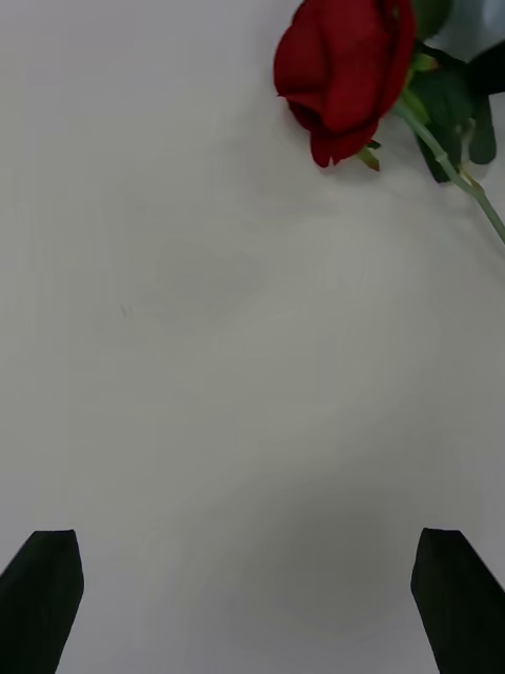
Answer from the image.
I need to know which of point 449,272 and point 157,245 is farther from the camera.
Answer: point 449,272
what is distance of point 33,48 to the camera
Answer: approx. 8.7 inches
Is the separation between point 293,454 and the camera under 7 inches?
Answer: no
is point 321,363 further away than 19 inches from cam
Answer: no
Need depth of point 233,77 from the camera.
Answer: approx. 9.6 inches
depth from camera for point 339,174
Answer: approx. 10.0 inches
